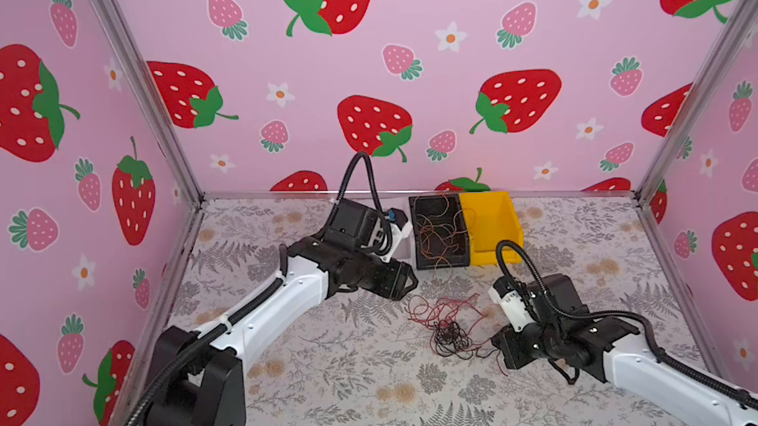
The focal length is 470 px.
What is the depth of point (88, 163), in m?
0.844
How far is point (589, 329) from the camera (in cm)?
63.7
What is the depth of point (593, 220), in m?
1.190
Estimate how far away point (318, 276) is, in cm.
60.1
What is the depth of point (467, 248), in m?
1.055
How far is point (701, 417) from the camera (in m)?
0.495
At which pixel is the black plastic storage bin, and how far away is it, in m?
(452, 226), 1.098 m
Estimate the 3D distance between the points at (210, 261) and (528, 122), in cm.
81.4
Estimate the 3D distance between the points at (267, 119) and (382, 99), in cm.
27.6
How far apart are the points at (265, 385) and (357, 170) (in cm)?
47.7
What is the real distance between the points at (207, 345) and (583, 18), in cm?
89.7
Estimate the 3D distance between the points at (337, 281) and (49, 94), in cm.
57.4
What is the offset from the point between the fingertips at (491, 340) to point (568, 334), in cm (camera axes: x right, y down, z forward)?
6.9, -5.1, -20.3
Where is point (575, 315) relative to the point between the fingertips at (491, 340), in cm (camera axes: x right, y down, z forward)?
8.1, -7.7, -19.6
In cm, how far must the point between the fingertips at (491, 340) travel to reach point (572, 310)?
22.7
